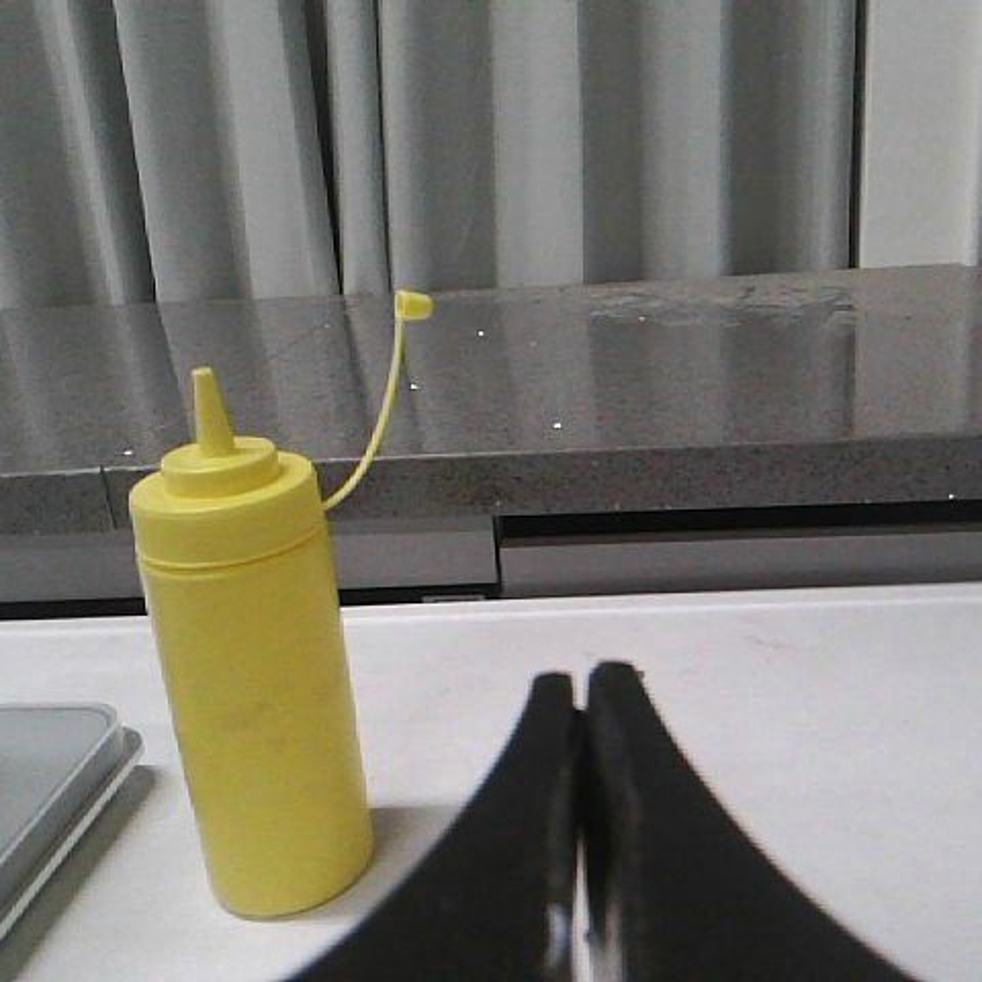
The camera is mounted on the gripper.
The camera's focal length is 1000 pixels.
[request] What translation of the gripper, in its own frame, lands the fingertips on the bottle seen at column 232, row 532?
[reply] 12 cm to the left, then 6 cm down, then 20 cm forward
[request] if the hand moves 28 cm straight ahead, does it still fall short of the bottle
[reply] No
